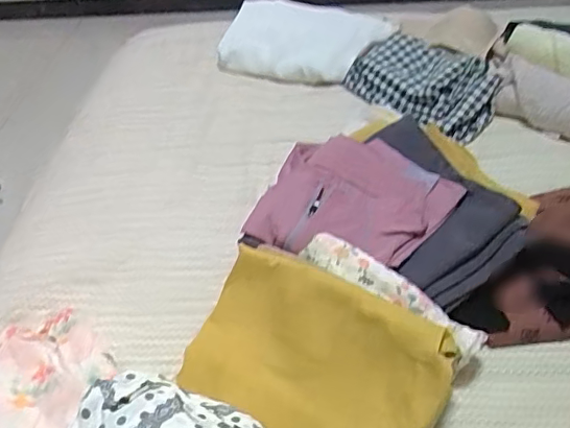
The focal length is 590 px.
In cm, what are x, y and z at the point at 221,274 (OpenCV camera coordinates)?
(-7.8, 7.4, 72.8)

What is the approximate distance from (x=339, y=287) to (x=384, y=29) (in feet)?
2.094

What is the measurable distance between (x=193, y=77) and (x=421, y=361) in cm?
80.2

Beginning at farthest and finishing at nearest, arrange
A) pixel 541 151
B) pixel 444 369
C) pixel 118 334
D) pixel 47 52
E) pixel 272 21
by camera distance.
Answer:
pixel 47 52 > pixel 272 21 > pixel 541 151 > pixel 118 334 > pixel 444 369

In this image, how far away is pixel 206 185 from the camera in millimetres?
858

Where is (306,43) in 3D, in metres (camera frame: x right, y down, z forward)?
(0.041, -0.327, 1.126)

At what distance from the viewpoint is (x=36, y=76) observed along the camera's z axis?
188.9 centimetres

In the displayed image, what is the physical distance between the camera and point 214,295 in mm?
711

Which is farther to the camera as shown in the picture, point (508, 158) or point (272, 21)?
point (272, 21)

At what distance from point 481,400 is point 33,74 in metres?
1.772

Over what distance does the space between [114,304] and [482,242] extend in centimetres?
43.7

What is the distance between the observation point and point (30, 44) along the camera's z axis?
6.741ft

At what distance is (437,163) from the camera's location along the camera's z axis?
0.725m

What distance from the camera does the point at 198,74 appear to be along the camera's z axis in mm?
1138

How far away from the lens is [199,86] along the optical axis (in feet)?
3.634

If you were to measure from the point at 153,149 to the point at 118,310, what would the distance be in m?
0.319

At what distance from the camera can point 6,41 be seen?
207.3 cm

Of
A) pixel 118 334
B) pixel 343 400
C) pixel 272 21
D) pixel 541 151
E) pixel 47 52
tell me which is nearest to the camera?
pixel 343 400

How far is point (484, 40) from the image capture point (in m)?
1.034

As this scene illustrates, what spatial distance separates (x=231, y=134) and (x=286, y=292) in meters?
0.394

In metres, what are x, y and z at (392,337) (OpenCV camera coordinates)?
(0.095, 0.110, 0.521)

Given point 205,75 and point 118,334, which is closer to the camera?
point 118,334

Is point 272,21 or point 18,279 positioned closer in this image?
point 18,279
